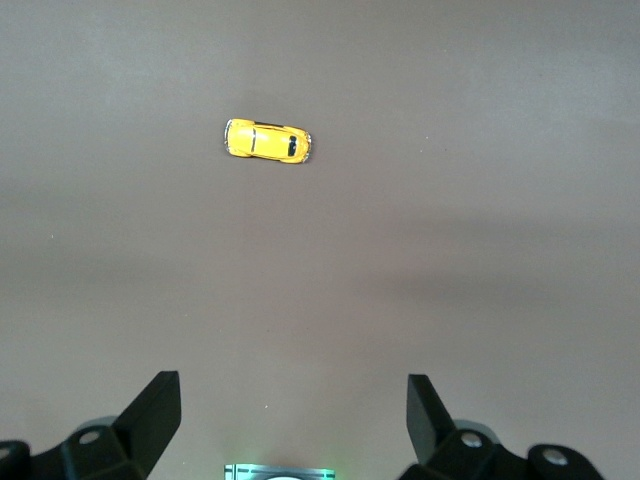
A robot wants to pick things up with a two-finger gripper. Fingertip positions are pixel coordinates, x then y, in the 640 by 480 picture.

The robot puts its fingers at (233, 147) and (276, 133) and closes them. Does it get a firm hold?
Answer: No

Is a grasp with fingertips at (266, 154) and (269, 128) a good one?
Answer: No

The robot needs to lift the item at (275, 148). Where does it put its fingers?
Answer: [[266, 165], [270, 116]]

